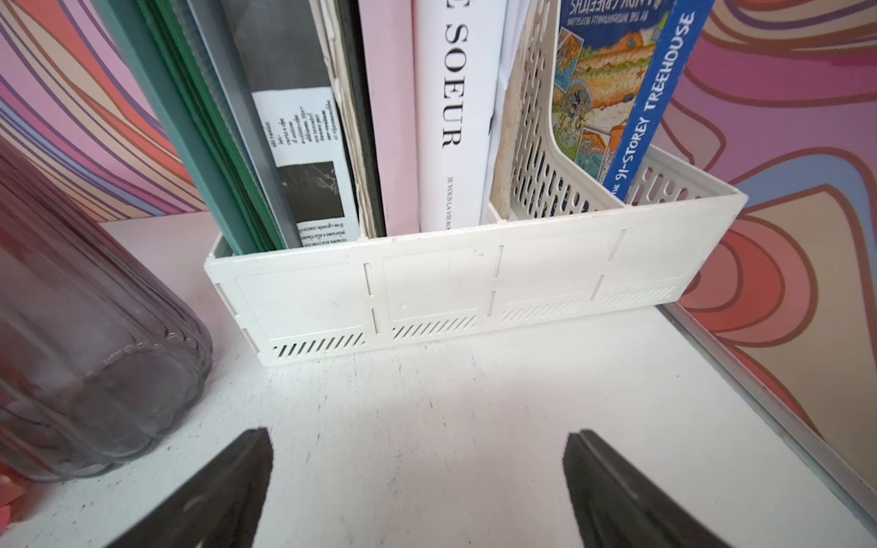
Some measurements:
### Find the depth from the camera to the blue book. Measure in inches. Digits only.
8.1

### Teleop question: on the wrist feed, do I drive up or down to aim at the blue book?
up

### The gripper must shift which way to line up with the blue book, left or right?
right

